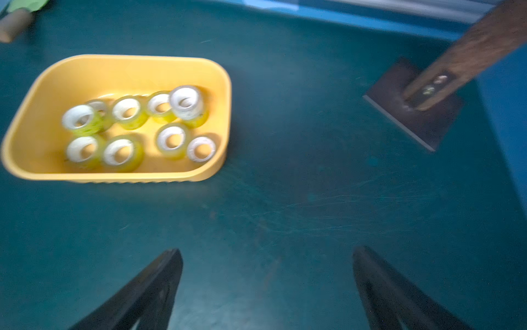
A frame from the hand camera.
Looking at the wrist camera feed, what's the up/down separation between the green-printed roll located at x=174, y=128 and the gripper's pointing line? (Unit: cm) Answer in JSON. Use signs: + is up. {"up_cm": 0.2}
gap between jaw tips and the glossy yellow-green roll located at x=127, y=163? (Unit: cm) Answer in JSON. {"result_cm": 24.7}
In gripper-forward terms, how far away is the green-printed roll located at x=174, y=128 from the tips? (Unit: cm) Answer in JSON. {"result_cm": 20.7}
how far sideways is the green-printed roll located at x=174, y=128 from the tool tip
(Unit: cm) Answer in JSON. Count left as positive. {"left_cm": 13.5}
